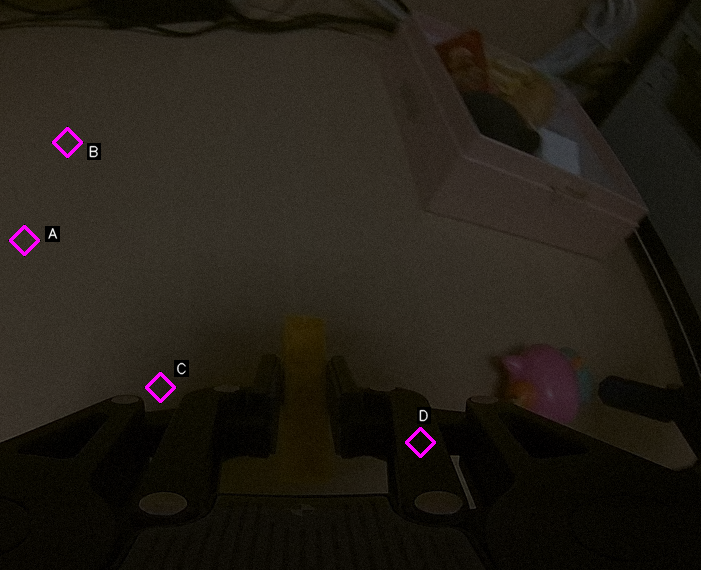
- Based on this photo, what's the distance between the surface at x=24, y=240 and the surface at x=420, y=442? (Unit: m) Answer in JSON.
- {"value_m": 0.19}
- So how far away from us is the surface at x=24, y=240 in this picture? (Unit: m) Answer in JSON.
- {"value_m": 0.18}
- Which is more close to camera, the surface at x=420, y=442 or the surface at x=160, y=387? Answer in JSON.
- {"value": "surface at x=420, y=442"}
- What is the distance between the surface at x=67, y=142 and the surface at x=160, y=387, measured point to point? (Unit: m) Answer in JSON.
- {"value_m": 0.15}
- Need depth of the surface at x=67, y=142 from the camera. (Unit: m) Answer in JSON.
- {"value_m": 0.22}
